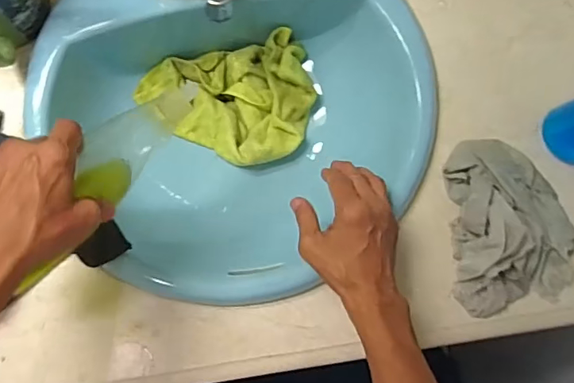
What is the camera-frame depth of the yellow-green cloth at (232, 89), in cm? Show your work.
Edges: (135, 102), (307, 54)
Real size across the view ≈ 23.6 cm
Size in the image = √((307 − 135)² + (102 − 54)²) = 179 px
Focal length ≈ 490 px
Depth = focal length × real size ÷ size in the image = 490 × 23.6 ÷ 179 = 64.6 cm
